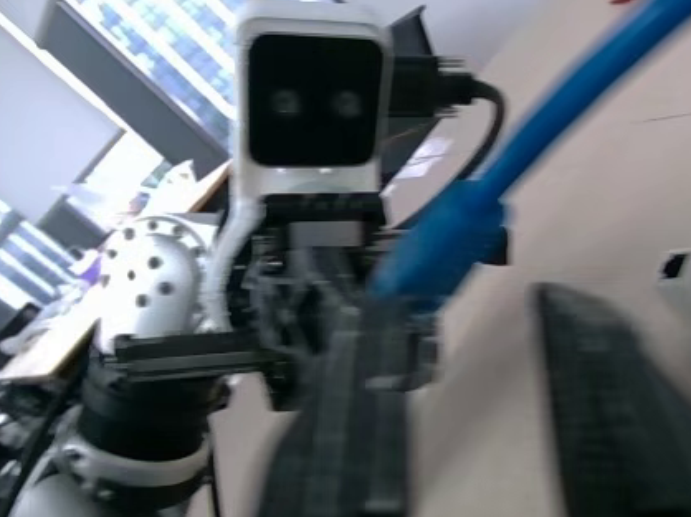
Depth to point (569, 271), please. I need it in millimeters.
343mm
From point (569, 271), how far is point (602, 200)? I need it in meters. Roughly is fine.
0.05m
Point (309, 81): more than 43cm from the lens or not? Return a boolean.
false
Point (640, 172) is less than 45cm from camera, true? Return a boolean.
true
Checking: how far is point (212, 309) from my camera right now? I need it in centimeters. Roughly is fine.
24cm
